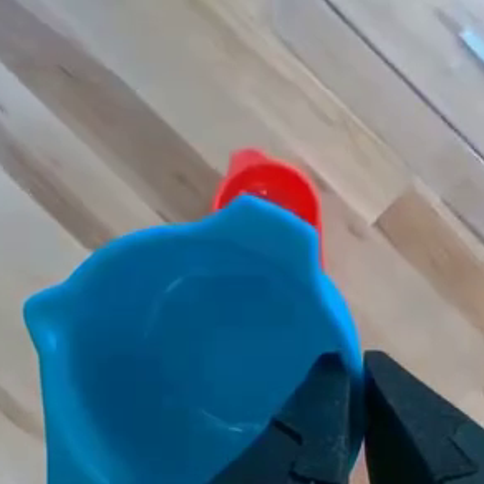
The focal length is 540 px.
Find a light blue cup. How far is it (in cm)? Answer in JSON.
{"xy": [183, 332], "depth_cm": 12.7}
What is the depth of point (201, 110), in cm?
33.4
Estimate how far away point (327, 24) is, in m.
0.349
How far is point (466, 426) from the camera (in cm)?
7.2
